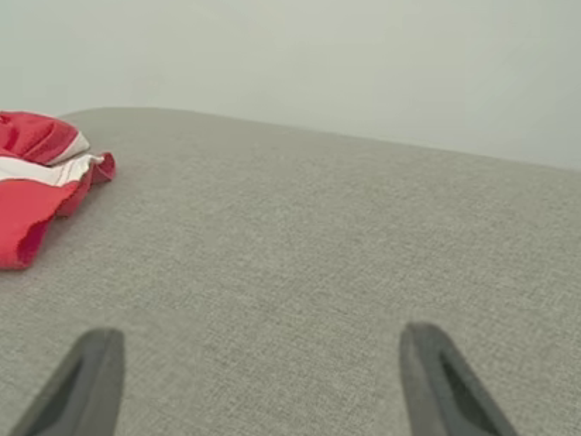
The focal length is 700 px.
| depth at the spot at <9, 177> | 15.9 in |
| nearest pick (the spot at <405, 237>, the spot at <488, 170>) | the spot at <405, 237> |
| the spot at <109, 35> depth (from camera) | 32.6 in |
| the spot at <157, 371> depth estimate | 10.2 in |
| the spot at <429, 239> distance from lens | 12.7 in |
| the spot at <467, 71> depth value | 23.5 in |
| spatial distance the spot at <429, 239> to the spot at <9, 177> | 9.5 in |
